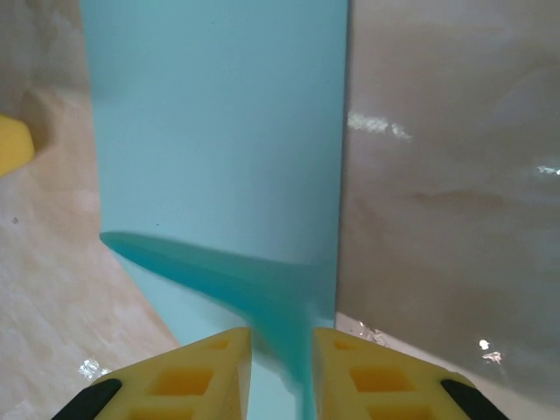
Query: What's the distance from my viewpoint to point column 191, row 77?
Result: It's roughly 10.7 centimetres from the lens.
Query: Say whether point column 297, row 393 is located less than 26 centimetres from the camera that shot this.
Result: Yes.
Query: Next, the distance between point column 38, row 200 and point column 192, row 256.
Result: My estimate is 9.1 centimetres.
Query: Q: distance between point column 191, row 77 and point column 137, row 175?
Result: Around 4.3 centimetres, point to point.
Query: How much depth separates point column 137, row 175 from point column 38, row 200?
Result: 3.2 centimetres.
